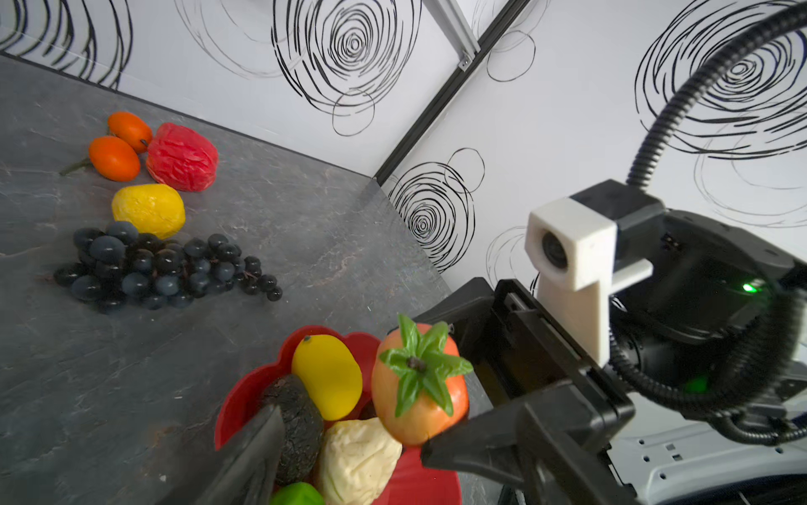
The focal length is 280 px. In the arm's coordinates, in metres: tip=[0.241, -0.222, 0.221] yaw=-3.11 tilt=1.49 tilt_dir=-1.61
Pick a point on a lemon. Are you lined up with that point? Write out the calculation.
Lemon: pixel (328, 376)
Spot straight below the gripper: below the image
Offset right in the image ~ 0.039 m
Offset up in the image ~ 0.111 m
Image right, in the arm's axes = (cos(yaw), sin(yaw)) = (cos(-3.11), sin(-3.11)) = (-1.000, -0.032)
Image up, in the arm's axes = (-sin(yaw), cos(yaw)) = (0.032, -1.000)
Move = offset right * image right + offset up * image up = 0.039 * (-1.000, -0.032) + 0.111 * (0.032, -1.000) = (-0.035, -0.112) m
New position = tip + move = (0.241, -0.222) + (-0.035, -0.112) = (0.206, -0.334) m
Length of the move = sqrt((-0.035)**2 + (-0.112)**2) = 0.117 m
Lined up (within 0.02 m)? 0.117 >= 0.02, so no
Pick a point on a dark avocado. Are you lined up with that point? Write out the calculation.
Dark avocado: pixel (299, 419)
Spot straight below the gripper: below the image
Offset right in the image ~ 0.024 m
Offset up in the image ~ 0.069 m
Image right, in the arm's axes = (cos(yaw), sin(yaw)) = (cos(-3.11), sin(-3.11)) = (-1.000, -0.032)
Image up, in the arm's axes = (-sin(yaw), cos(yaw)) = (0.032, -1.000)
Move = offset right * image right + offset up * image up = 0.024 * (-1.000, -0.032) + 0.069 * (0.032, -1.000) = (-0.022, -0.070) m
New position = tip + move = (0.241, -0.222) + (-0.022, -0.070) = (0.219, -0.292) m
Length of the move = sqrt((-0.022)**2 + (-0.070)**2) = 0.073 m
Lined up (within 0.02 m)? 0.073 >= 0.02, so no
